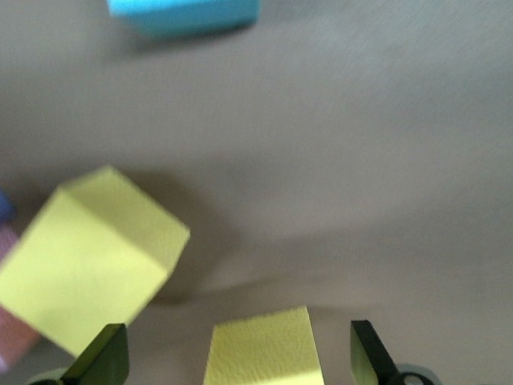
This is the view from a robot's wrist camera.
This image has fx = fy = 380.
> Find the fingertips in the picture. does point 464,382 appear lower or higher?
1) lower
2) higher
1)
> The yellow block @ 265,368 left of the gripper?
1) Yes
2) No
2)
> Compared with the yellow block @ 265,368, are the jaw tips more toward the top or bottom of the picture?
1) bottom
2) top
2)
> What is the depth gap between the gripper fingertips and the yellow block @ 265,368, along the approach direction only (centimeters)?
2.1 cm
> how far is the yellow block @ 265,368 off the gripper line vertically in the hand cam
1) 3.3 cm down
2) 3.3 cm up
1)
